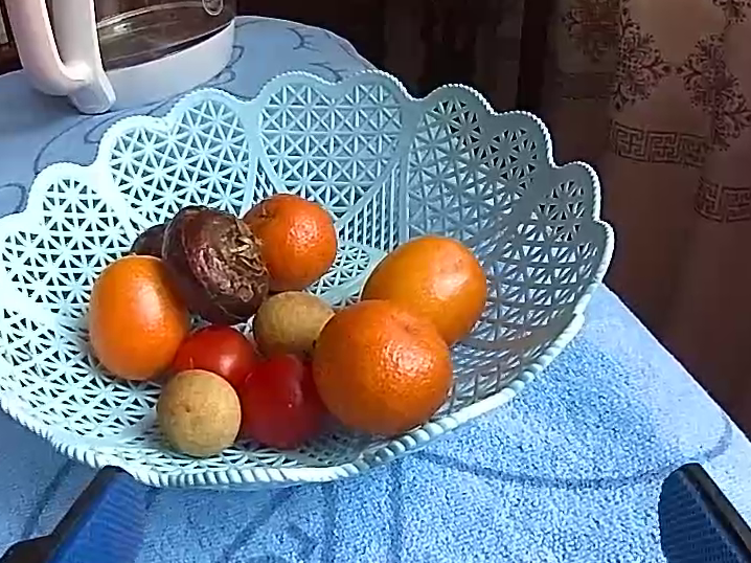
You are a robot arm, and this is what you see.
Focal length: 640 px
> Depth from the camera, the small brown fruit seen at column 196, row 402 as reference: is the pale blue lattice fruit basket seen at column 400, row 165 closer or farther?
farther
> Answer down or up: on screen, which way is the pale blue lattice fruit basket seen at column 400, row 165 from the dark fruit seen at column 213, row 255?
up
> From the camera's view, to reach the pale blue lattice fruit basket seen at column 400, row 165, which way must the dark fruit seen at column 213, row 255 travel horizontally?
right
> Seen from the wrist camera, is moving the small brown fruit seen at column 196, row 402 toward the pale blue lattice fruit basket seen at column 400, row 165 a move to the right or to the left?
right
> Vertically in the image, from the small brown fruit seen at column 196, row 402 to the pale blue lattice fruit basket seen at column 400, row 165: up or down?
up
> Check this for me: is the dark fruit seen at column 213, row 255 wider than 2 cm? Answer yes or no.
Yes
